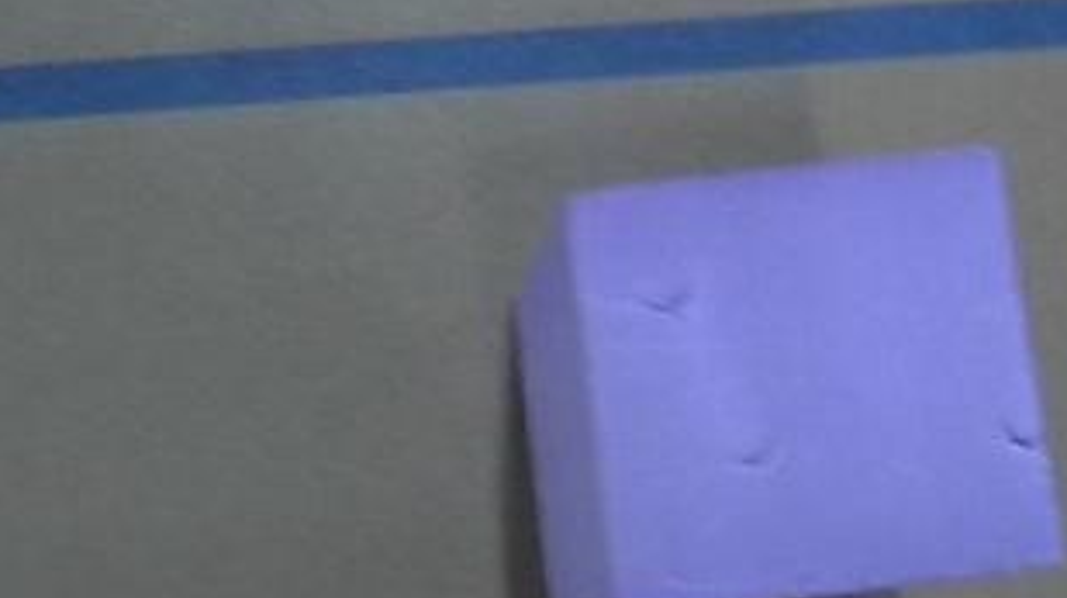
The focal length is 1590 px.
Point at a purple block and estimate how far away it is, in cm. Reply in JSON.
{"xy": [778, 385], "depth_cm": 22.0}
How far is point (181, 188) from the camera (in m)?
0.284
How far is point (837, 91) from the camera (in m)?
0.286
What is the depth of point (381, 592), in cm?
27.8
